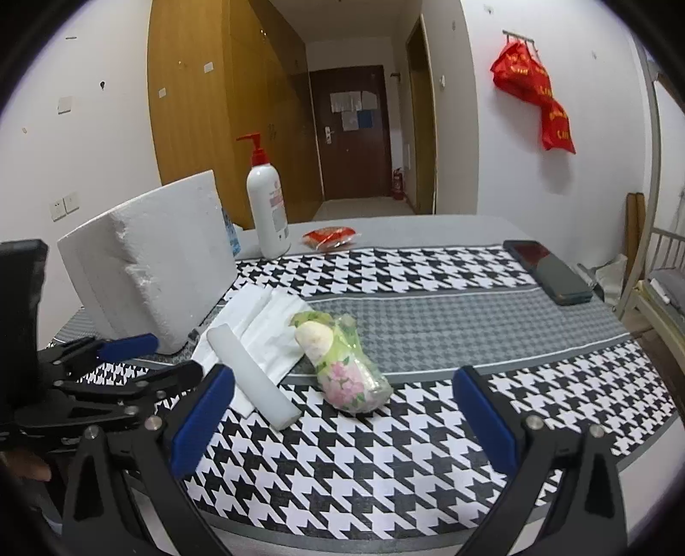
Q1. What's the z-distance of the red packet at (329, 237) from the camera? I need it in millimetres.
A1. 387 mm

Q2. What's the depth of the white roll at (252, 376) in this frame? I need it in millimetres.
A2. 183 mm

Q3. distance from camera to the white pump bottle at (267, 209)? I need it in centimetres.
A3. 35.9 cm

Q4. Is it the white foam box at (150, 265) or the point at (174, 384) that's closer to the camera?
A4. the point at (174, 384)

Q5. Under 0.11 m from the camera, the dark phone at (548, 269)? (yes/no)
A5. no

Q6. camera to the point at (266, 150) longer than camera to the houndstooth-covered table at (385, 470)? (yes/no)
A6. yes

